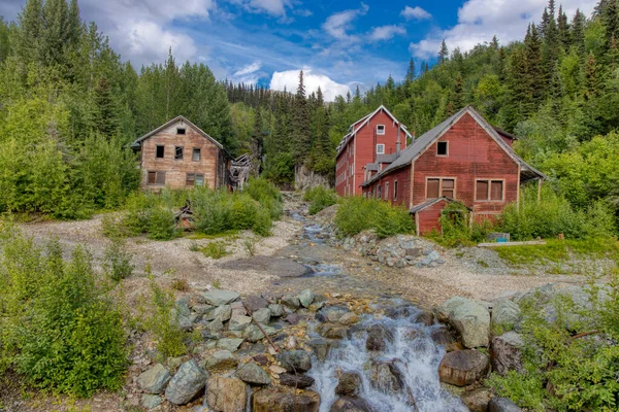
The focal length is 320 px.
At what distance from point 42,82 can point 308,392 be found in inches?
1645

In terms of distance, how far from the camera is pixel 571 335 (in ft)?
21.8

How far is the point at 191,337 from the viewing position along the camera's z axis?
786 cm

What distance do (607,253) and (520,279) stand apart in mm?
6610

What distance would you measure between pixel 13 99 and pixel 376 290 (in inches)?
1430

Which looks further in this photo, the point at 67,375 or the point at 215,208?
the point at 215,208

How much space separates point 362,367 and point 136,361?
5.14 metres

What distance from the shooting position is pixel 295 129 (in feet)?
210

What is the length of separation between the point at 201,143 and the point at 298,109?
34101 millimetres

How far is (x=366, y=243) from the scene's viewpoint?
20703 mm

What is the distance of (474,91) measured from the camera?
6278cm

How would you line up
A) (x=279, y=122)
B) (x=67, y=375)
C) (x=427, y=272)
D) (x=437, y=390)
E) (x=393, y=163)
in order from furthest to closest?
(x=279, y=122), (x=393, y=163), (x=427, y=272), (x=437, y=390), (x=67, y=375)

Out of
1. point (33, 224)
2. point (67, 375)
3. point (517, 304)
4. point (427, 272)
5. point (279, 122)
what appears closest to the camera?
point (67, 375)

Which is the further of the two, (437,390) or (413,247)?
(413,247)

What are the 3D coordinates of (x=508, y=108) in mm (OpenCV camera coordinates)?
(31514, -15471, 50781)

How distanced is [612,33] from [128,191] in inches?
2591

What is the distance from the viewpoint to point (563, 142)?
1289 inches

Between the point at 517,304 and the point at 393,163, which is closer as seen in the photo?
the point at 517,304

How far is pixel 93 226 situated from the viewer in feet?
62.7

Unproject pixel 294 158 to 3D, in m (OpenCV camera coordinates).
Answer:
(-2.95, -9.46, 63.12)

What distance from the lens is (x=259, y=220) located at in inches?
923

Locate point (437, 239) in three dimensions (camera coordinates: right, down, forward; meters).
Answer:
(7.55, 1.97, 18.81)

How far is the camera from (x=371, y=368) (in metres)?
7.53
